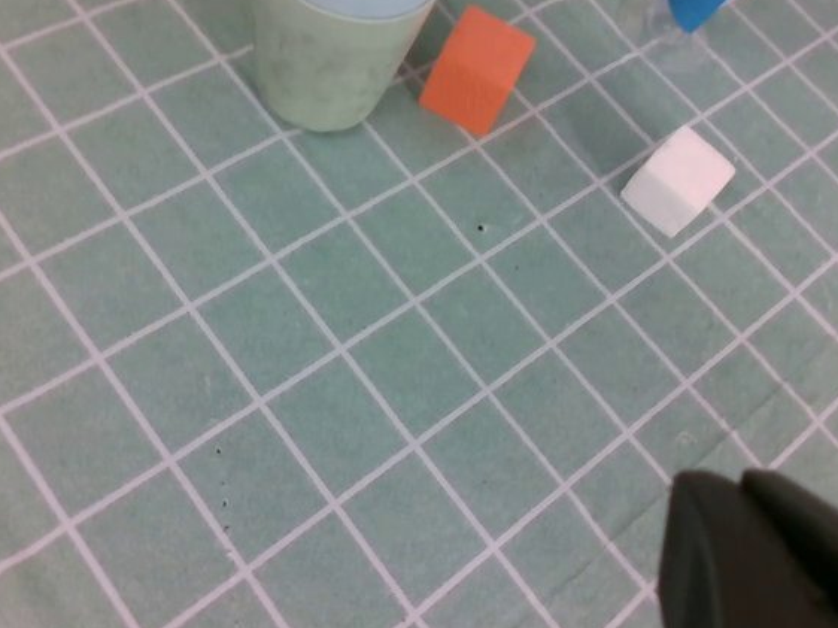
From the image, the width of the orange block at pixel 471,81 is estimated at 35 millimeters.
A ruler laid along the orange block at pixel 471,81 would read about 50 millimeters.
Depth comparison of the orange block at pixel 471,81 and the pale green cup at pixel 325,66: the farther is the orange block.
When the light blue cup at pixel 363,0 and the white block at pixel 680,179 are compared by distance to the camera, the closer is the light blue cup.
